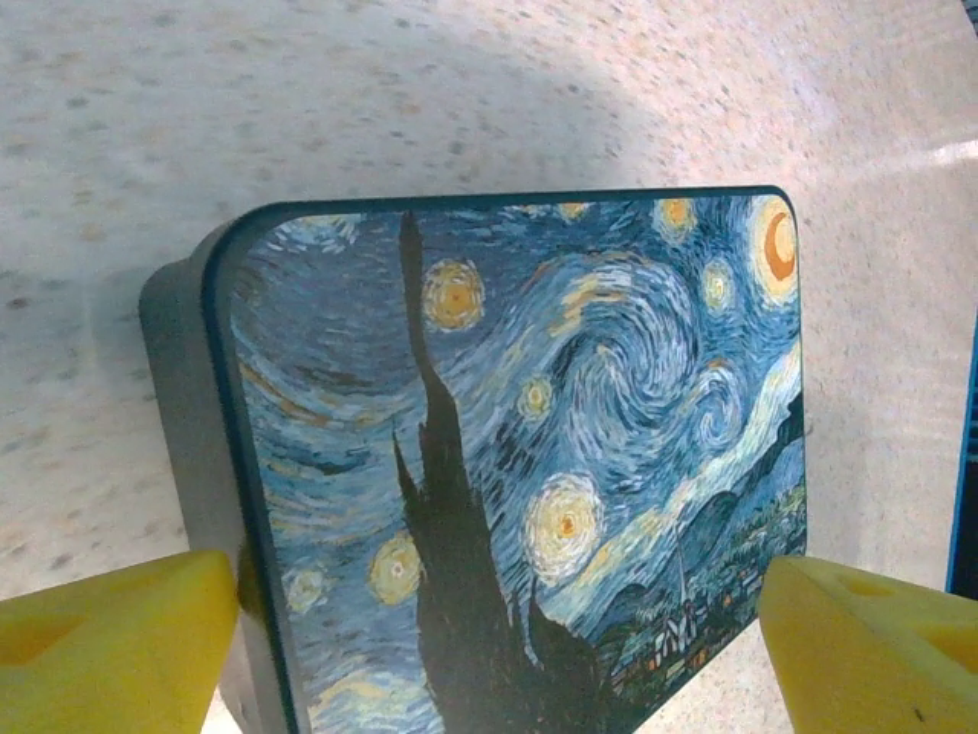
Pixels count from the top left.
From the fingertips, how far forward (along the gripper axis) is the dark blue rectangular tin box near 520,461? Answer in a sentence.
In the pointing direction, the distance still to close between the jaws and the dark blue rectangular tin box near 520,461 is 1.0 inches.
